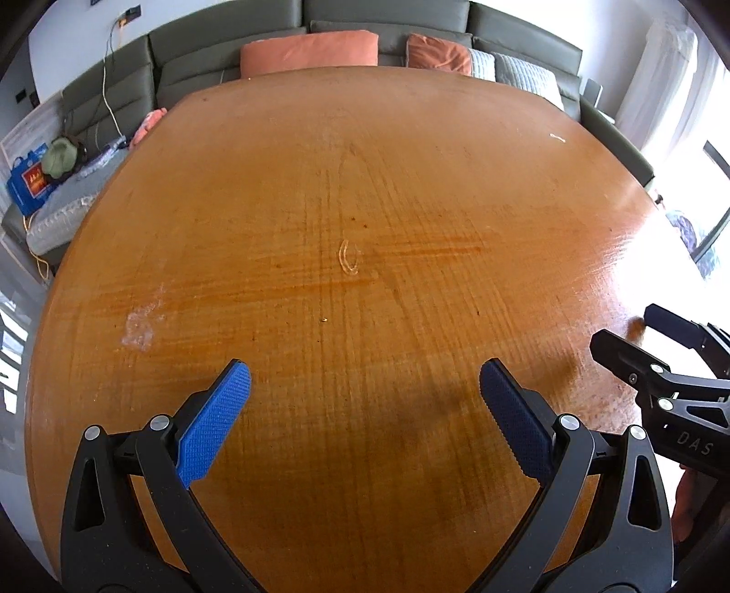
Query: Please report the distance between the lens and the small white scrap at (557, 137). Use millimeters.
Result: Depth: 299 mm.
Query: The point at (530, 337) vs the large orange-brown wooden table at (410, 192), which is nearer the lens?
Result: The point at (530, 337) is closer.
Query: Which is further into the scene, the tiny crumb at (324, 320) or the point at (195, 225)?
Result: That's the point at (195, 225).
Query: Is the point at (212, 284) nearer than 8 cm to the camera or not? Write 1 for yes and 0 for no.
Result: 0
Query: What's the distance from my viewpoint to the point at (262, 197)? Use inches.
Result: Roughly 6.9 in from the viewpoint.
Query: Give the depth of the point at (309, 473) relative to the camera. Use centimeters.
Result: That's 9.2 cm.
